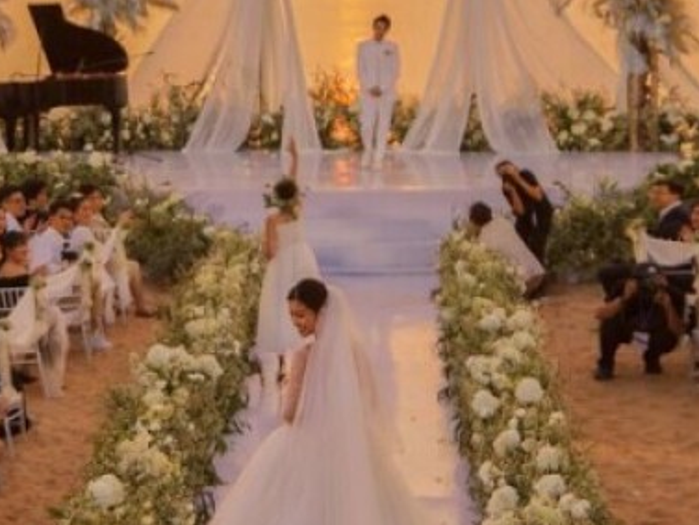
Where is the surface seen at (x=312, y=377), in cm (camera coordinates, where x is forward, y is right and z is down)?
(866, -14, 43)

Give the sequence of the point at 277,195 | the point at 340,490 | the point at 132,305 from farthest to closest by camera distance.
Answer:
the point at 132,305
the point at 277,195
the point at 340,490

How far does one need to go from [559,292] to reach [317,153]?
4.62 metres

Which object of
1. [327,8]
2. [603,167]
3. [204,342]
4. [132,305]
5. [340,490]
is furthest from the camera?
[327,8]

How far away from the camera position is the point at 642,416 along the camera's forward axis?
44.2 ft

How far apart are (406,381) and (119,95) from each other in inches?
300

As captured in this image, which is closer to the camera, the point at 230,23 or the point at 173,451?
the point at 173,451

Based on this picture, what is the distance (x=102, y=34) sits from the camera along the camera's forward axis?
71.1ft

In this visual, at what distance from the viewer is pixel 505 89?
2088 cm

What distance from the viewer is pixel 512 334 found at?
11.7 metres

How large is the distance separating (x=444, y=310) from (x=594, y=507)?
17.7ft

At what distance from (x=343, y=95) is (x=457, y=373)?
10.6m

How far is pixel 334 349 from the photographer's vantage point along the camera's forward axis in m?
8.62

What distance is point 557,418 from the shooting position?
9.57m

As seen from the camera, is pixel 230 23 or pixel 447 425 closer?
pixel 447 425

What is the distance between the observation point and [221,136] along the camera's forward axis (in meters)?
21.4

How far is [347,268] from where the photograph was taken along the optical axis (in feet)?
60.9

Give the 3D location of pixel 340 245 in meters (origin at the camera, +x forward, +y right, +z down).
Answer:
(18.58, -0.07, -0.13)

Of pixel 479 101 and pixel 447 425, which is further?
pixel 479 101

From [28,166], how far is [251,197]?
5.92 feet

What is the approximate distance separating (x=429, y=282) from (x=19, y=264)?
489cm

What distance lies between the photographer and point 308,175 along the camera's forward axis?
787 inches

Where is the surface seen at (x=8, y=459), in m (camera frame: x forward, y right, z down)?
(12.36, -1.81, 1.04)
